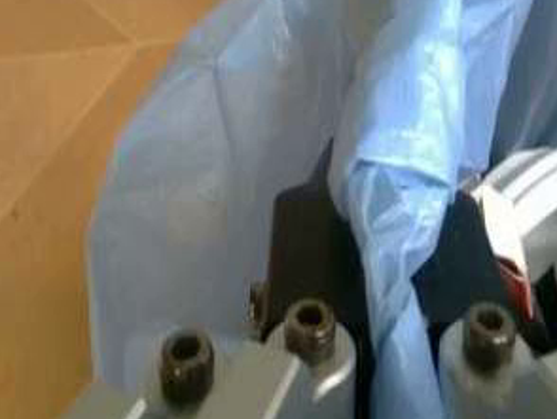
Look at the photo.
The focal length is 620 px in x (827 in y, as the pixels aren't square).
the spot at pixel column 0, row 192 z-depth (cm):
48.9
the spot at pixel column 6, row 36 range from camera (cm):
54.1
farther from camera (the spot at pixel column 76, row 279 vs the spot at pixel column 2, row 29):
spot at pixel column 2, row 29
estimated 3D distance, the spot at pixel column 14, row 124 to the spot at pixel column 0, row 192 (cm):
4.8
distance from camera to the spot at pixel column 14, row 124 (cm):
51.2
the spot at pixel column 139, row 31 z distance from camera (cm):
55.4
